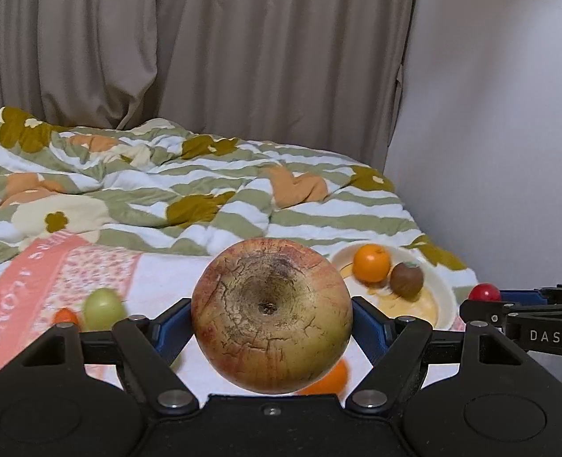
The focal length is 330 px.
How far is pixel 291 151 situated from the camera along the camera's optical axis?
53.90 inches

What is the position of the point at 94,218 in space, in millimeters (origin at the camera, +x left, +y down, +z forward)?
(477, -24, 750)

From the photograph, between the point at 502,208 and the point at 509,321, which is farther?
the point at 502,208

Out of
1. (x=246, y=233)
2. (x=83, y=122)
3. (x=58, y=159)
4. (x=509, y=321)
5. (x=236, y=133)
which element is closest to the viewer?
(x=509, y=321)

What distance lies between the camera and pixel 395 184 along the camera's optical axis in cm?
143.1

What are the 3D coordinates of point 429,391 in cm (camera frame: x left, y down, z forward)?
(-3.3, 3.6, 6.1)

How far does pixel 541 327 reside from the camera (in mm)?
129

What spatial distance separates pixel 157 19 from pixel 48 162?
29.68 inches

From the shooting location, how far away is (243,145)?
1279 mm

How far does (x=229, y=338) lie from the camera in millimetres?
118

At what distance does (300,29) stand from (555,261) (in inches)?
50.67

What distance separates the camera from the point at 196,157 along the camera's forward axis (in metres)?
1.17

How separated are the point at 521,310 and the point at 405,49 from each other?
148.0cm

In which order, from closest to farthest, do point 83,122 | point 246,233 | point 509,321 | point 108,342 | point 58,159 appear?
point 108,342 < point 509,321 < point 246,233 < point 58,159 < point 83,122

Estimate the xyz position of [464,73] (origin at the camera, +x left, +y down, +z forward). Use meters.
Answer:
(-0.644, -0.539, 0.931)

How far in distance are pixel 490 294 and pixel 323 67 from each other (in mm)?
1379

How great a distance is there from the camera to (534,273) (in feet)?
2.23

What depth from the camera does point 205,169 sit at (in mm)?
1083

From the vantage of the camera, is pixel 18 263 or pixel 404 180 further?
pixel 404 180

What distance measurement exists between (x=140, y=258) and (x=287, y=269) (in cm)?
36.8

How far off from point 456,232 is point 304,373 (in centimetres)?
108.5

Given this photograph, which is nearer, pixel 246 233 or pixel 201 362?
pixel 201 362

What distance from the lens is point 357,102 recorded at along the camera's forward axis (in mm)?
1483
